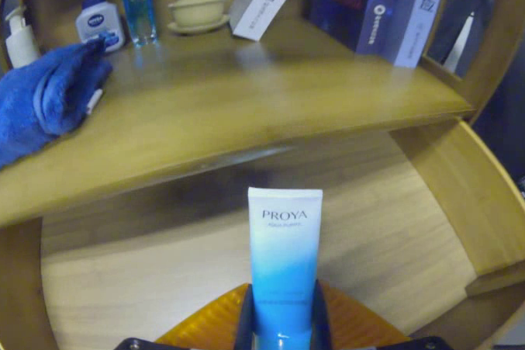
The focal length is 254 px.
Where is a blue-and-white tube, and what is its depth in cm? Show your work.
Position in the image: (284, 267)
Endpoints: (251, 277), (316, 279)
Span in the image = √((316 - 251)² + (279 - 277)²) = 65 px
True span ≈ 3.3 cm
Depth = focal length × true span / span in the image = 254 × 3.3 / 65 = 12.9 cm
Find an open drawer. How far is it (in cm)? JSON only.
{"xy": [372, 228], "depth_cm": 24.2}
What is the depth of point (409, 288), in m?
0.21
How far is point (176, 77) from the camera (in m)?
0.19
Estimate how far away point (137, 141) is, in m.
0.14
